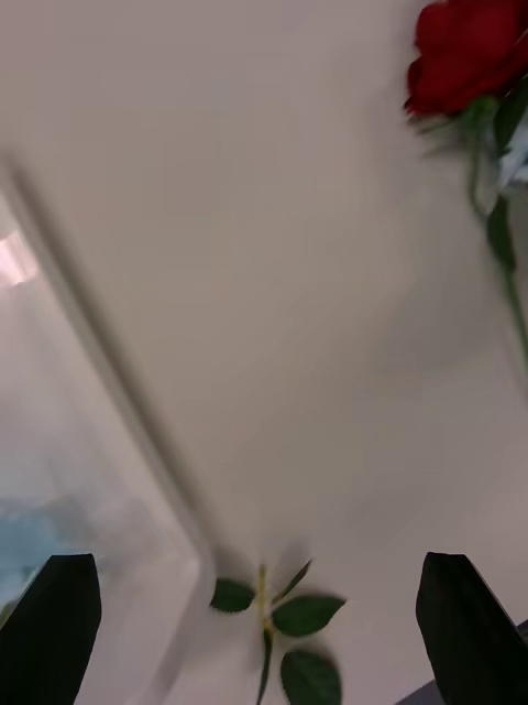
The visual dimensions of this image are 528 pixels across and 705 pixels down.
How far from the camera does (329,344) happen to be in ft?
1.10

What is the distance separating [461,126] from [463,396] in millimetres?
214

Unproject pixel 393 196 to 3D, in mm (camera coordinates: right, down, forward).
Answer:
(103, -122, 335)

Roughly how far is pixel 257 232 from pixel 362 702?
38.5 centimetres

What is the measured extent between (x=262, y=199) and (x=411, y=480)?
0.818 ft

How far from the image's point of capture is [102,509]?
31.5 cm

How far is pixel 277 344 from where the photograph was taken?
331mm

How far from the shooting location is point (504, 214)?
34.2 centimetres

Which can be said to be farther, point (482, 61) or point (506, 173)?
point (506, 173)

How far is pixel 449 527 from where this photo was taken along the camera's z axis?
1.139 feet

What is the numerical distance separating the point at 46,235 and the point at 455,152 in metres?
0.32

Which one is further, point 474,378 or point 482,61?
point 474,378

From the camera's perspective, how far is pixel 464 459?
1.136ft

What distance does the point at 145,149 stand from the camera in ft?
1.05

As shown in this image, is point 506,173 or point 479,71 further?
point 506,173

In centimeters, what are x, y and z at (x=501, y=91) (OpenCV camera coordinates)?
(16.9, -18.4, 30.1)

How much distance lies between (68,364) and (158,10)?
27.1 cm

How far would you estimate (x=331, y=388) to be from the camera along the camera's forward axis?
33.5 cm

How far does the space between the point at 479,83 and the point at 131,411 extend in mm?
340

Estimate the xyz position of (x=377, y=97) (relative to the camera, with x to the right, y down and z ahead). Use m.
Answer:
(0.090, -0.198, 0.332)

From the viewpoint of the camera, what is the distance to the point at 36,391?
314mm
